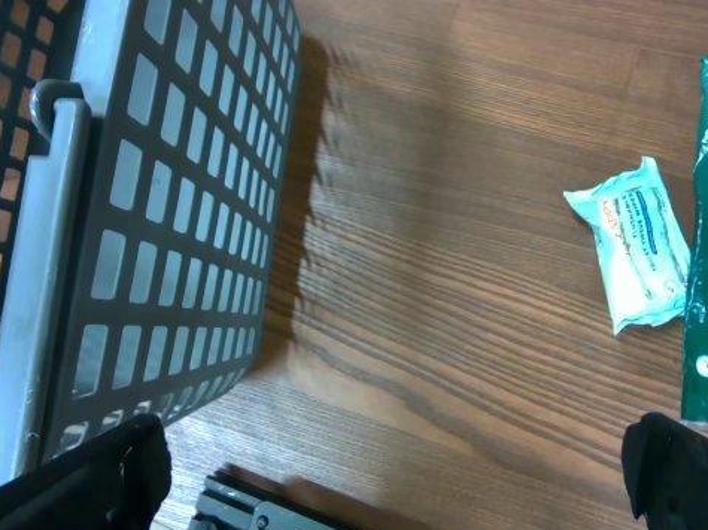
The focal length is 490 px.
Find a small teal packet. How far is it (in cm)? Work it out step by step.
Location: (626, 210)
Edges: (611, 179), (663, 322)
Apparent size = √((663 - 611)² + (322 - 179)²) = 152 px
Real size ≈ 11.4 cm
Depth = focal length · real size / apparent size = 490 · 11.4 / 152 = 36.8 cm
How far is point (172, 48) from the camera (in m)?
0.21
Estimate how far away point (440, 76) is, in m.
0.44
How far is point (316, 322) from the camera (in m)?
0.41
